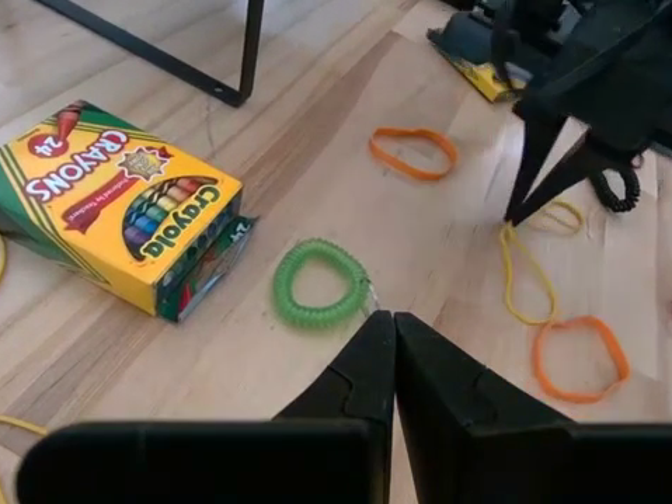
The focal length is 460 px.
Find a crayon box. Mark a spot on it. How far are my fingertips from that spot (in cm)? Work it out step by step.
Where the fingertips would meet: at (395, 336), depth ≈ 11.0 cm
Crayon box: at (89, 191), depth ≈ 20.0 cm
Forward = object depth - fingertip depth = 20.0 - 11.0 = 9.0 cm
Right of the fingertips ≈ -12.7 cm
Down from the fingertips ≈ -4.8 cm
Straight-line distance = √(forward² + right² + down²) = √(9.0² + (-12.7)² + (-4.8)²) = 16.3 cm
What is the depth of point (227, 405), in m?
0.19
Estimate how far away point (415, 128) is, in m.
0.34
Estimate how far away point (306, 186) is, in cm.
27.7
